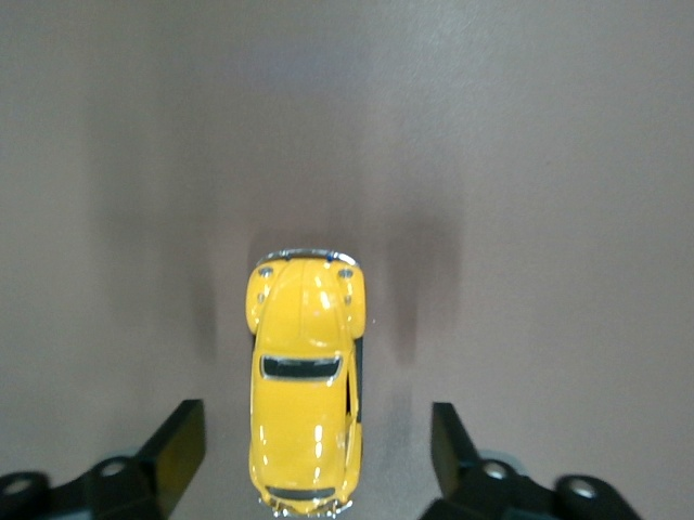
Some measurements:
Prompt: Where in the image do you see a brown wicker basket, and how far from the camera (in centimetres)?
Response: not found

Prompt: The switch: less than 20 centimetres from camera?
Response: no switch in view

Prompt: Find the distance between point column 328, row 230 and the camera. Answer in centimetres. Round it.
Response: 17 centimetres

